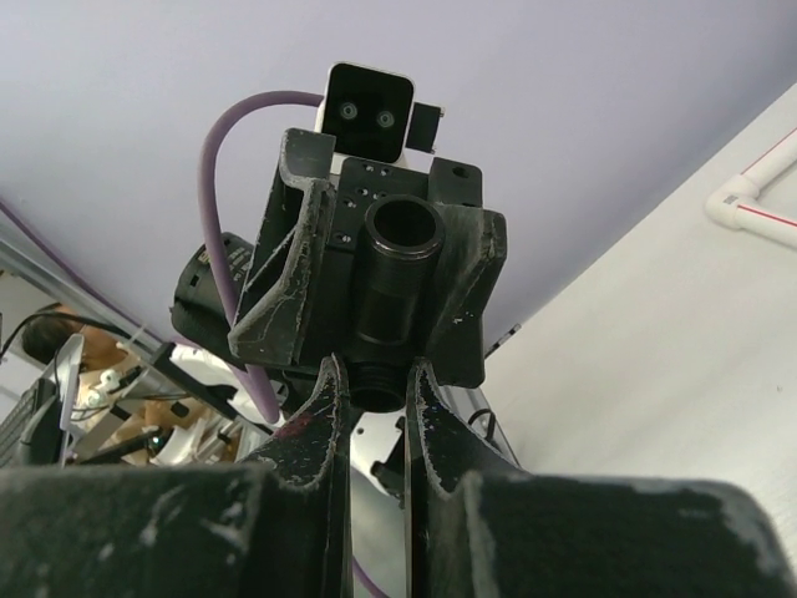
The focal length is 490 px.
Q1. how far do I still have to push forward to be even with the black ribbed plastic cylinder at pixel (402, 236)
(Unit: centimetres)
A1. 1.8 centimetres

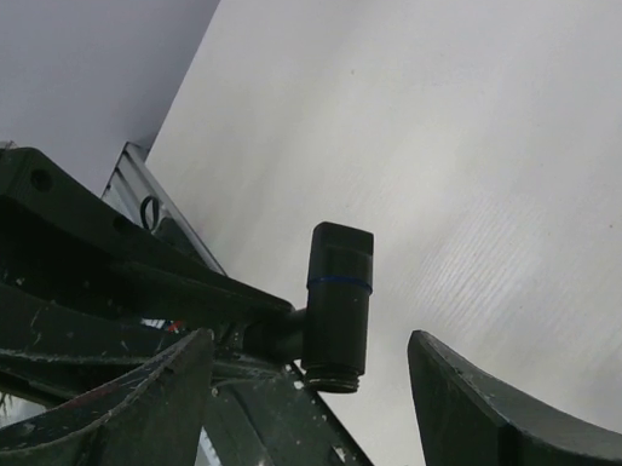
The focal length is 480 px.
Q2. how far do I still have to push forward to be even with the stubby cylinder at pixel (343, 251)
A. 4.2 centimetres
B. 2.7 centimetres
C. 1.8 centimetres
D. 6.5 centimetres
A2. A. 4.2 centimetres

